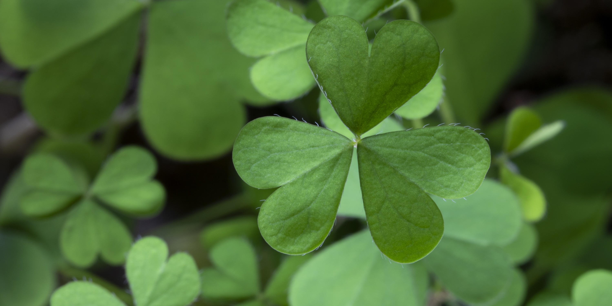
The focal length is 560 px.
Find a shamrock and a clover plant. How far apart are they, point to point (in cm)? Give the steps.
Shamrock: at (377, 155), depth ≈ 5.3 cm
Clover plant: at (90, 199), depth ≈ 7.6 cm
Difference across the image ≈ 3.7 cm
Depth difference = 7.6 - 5.3 = 2.3 cm
Distance = √(difference across the image² + depth difference²) = √(3.7² + 2.3²) = 4.4 cm
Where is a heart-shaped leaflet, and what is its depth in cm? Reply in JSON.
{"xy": [369, 69], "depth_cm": 5.2}
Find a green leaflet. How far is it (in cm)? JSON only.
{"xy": [296, 177], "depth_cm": 5.3}
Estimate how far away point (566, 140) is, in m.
0.101
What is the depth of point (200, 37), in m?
0.083
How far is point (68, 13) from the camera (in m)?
0.082
